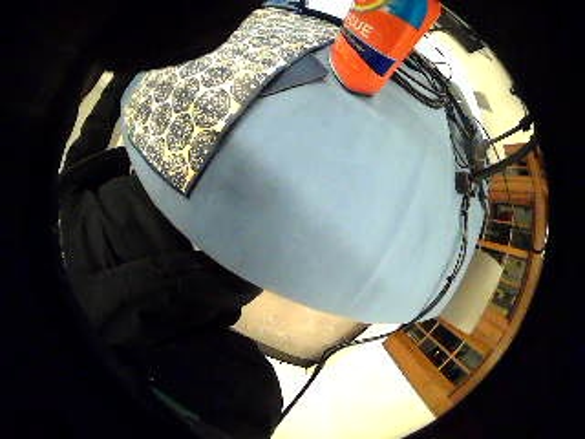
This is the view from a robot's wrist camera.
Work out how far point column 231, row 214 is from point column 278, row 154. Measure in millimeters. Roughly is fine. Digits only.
63

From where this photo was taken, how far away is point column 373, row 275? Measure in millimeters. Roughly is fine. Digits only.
116

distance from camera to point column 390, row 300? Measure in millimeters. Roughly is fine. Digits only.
120

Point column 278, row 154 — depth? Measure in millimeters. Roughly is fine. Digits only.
103

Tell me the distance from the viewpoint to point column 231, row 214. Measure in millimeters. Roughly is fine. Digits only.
108

